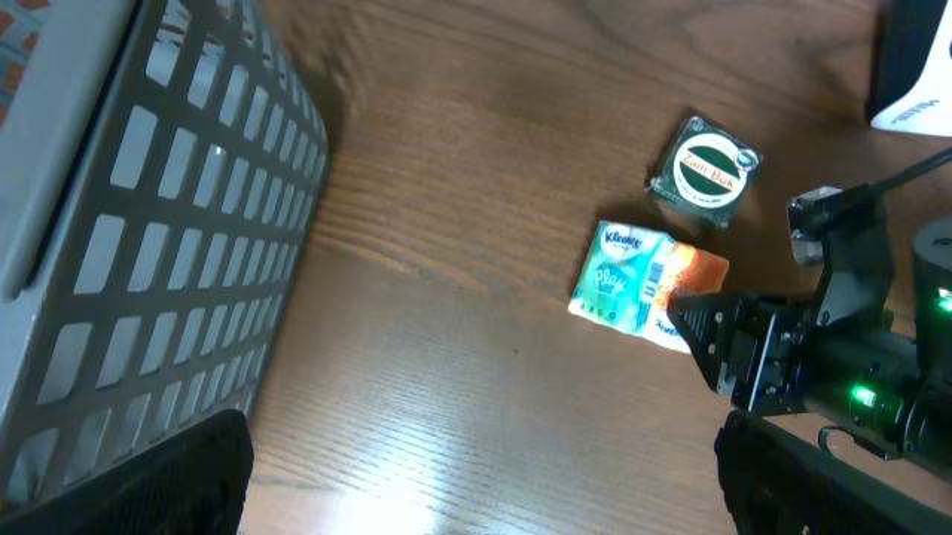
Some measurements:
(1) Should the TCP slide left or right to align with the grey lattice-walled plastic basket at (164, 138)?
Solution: Left for the grey lattice-walled plastic basket.
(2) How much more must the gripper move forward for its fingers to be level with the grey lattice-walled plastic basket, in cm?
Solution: Approx. 10.2 cm.
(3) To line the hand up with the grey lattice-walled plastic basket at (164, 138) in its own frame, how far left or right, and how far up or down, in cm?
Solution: It's 11.2 cm left and 3.9 cm up.
